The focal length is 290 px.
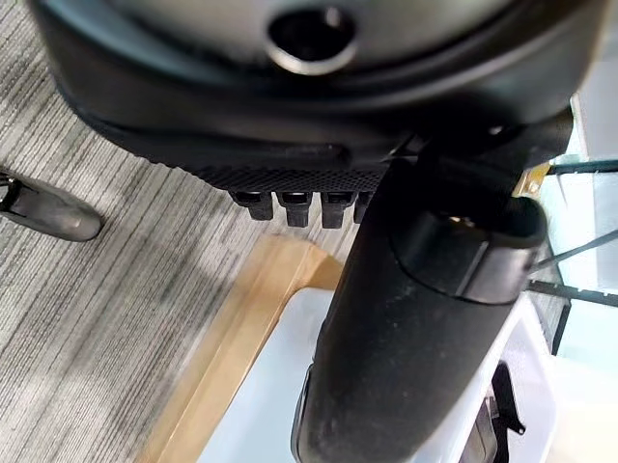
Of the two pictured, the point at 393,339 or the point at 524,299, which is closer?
the point at 393,339

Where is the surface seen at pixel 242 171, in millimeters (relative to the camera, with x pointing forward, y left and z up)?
(97, 27, 24)

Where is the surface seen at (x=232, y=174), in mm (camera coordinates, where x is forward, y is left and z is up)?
(97, 31, 23)

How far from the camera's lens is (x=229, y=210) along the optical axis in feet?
1.757

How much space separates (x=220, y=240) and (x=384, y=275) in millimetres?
514

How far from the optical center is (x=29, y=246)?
15.74 inches

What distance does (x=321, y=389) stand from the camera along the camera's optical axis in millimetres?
77

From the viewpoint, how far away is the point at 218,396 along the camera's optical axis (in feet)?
1.432

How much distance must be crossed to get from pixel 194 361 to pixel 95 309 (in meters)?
0.181

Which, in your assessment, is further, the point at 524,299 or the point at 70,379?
the point at 70,379

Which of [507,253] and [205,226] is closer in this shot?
[507,253]

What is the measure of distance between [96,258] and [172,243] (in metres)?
0.106

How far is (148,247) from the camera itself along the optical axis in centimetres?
47.4

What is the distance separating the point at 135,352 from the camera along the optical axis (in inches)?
19.17

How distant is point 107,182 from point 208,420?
38.3cm

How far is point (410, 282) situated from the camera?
2.40 inches

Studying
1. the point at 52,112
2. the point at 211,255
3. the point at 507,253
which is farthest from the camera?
the point at 211,255

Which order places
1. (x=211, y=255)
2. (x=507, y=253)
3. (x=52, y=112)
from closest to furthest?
(x=507, y=253), (x=52, y=112), (x=211, y=255)

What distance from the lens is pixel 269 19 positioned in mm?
40

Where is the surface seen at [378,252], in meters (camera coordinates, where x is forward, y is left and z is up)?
(0.064, -0.012, -0.002)

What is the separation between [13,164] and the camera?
37.6 cm

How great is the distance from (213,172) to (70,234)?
0.449 meters
